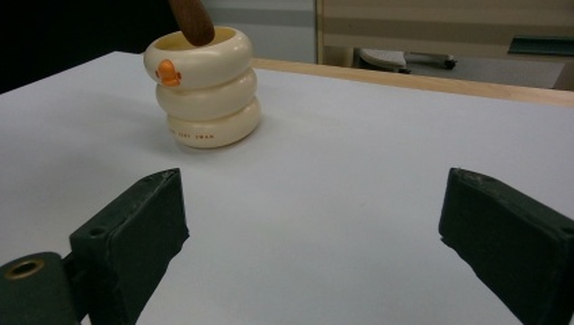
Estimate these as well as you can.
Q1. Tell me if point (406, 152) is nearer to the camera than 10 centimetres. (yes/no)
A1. no

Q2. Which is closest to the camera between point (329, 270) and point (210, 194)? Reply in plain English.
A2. In this photo, of point (329, 270) and point (210, 194), the one closer to the camera is point (329, 270).

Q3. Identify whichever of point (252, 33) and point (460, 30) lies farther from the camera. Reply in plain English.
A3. Of point (252, 33) and point (460, 30), the more distant from the viewpoint is point (252, 33).

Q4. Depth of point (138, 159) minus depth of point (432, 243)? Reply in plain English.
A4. The depth gap between point (432, 243) and the farther point (138, 159) is 10.4 centimetres.

